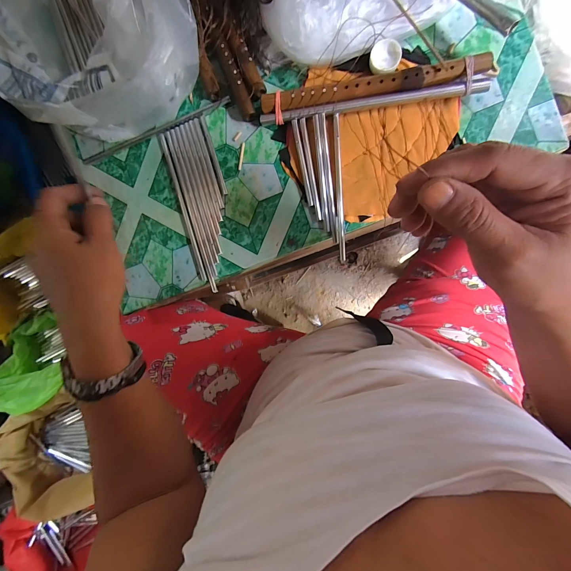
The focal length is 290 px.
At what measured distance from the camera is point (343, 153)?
0.320 m

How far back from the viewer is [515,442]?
0.603 feet

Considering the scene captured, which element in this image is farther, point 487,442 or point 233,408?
point 233,408

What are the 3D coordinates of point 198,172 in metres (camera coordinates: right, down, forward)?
(-0.106, -0.138, 0.347)

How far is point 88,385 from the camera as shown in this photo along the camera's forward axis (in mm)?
238

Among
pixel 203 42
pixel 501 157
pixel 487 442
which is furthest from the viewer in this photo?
pixel 203 42

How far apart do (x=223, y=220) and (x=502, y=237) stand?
0.281 metres

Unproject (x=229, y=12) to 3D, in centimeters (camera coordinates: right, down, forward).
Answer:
(-6.1, -29.8, 31.1)

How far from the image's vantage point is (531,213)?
146mm

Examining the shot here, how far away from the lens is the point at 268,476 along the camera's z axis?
0.652ft

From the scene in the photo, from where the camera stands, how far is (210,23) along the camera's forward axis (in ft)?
1.038

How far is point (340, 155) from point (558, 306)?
9.41 inches

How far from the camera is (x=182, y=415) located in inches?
15.94

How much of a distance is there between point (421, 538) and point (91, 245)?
0.974 feet

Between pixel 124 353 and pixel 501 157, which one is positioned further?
pixel 124 353

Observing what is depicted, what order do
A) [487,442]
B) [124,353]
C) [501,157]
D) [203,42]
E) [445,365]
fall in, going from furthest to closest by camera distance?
[203,42] → [445,365] → [124,353] → [487,442] → [501,157]

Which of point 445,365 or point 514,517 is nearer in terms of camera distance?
point 514,517

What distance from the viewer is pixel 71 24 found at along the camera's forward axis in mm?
350

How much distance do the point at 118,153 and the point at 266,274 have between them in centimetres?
55.1

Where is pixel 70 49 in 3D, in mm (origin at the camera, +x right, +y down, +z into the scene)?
(-262, -288, 348)

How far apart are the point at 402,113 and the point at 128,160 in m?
0.332

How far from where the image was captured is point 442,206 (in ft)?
0.489

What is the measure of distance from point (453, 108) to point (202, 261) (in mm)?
323
